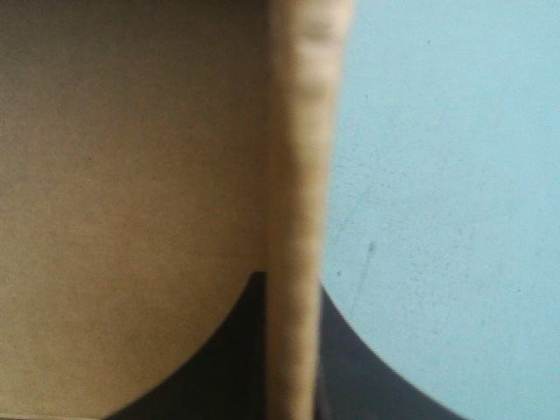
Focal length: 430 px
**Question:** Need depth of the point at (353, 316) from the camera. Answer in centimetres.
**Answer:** 37.1

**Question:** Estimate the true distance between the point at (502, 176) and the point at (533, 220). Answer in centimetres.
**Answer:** 4.7

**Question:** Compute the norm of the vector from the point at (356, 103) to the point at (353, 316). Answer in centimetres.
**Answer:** 19.5

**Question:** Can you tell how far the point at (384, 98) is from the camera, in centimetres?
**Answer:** 41.4

